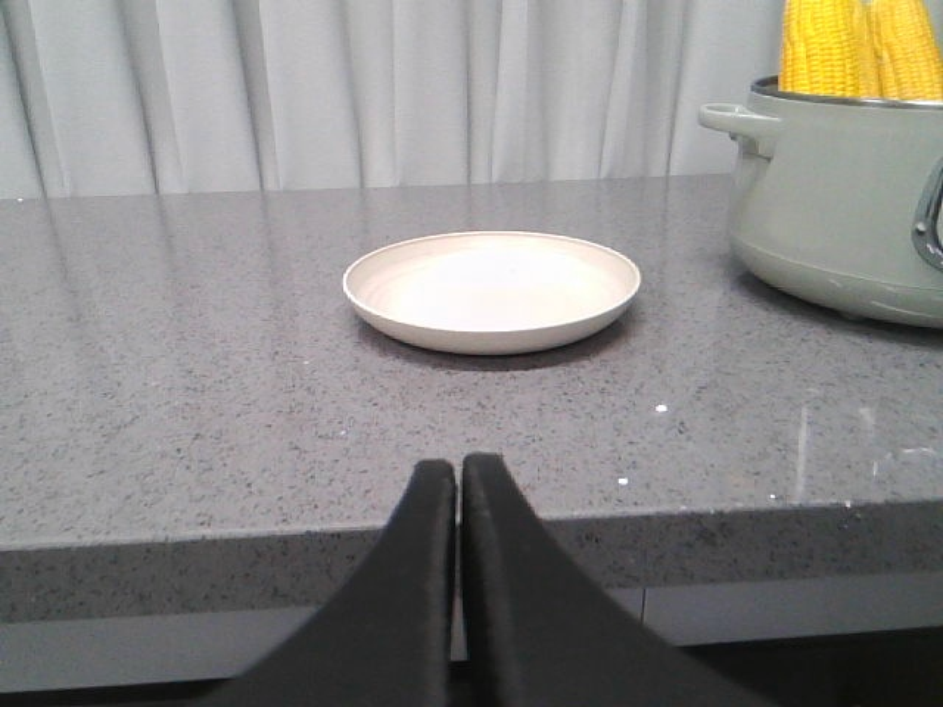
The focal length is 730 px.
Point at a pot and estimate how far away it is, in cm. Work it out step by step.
Position in the image: (836, 195)
Opposite edges: (820, 96), (820, 304)
Span in pixels = 304 − 96 = 208 px
Real span ≈ 12.3 cm
Distance = focal length × real span / span in pixels = 730 × 12.3 / 208 = 43.2 cm
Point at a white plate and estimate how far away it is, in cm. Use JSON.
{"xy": [489, 293], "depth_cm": 51.1}
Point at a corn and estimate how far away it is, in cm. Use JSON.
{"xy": [905, 44], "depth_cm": 52.3}
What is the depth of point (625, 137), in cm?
86.6
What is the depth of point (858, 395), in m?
0.378
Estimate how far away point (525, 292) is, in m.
0.511
